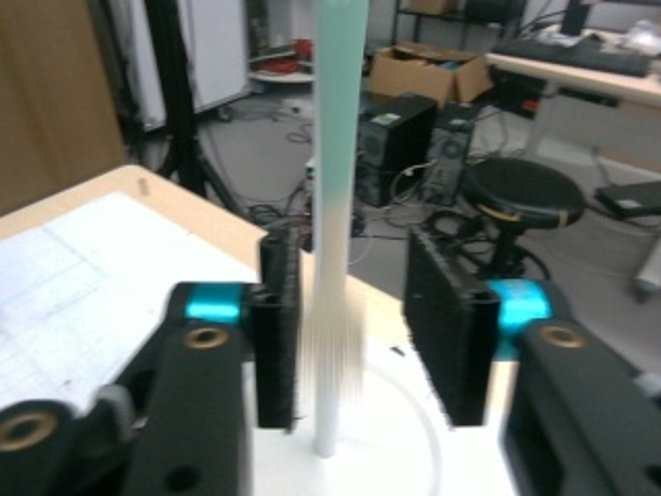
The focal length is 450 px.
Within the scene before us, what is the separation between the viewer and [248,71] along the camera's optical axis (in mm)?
2660

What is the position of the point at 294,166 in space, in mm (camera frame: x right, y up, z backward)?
(-176, 392, -2154)

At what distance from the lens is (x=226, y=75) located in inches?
99.10

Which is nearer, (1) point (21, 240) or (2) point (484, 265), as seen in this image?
(1) point (21, 240)

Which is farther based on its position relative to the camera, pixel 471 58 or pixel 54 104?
pixel 471 58

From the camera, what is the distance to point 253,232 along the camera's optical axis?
66.2 cm

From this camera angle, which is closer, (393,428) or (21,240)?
(393,428)

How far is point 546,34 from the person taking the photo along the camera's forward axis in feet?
5.15

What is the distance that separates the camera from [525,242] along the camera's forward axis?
168.3cm

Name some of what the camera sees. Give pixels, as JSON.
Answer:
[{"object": "brush", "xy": [335, 207]}]

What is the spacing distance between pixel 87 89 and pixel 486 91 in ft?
7.09

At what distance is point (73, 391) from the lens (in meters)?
0.44

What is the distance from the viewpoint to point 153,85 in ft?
6.84

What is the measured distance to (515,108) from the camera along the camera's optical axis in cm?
269.3

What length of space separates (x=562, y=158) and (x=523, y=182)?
4.054 ft

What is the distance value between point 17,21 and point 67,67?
22.5 centimetres

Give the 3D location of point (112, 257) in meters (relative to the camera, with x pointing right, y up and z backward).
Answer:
(-0.301, -0.013, -0.603)

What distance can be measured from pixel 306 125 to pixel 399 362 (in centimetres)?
220.8
